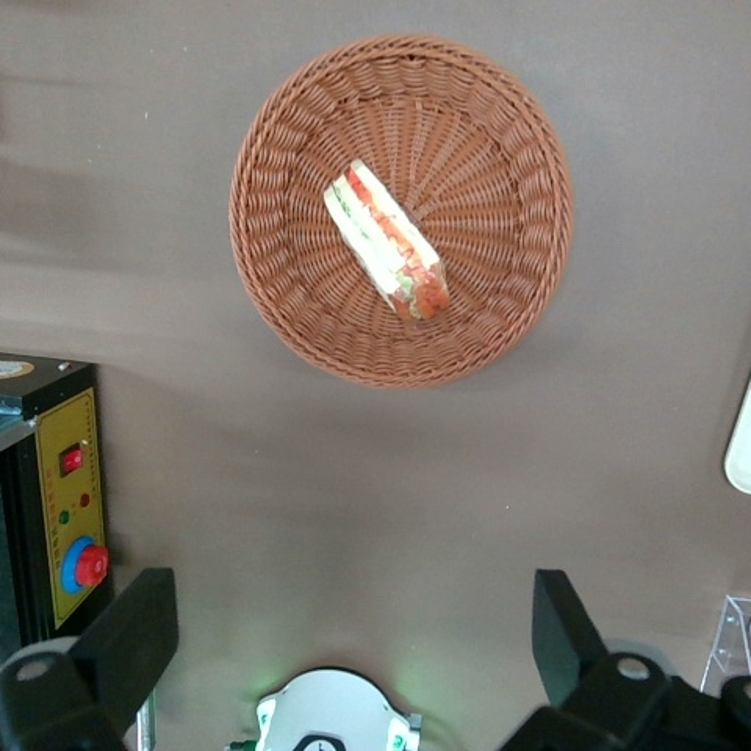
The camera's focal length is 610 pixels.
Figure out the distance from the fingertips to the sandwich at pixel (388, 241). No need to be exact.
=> 35 cm, roughly.
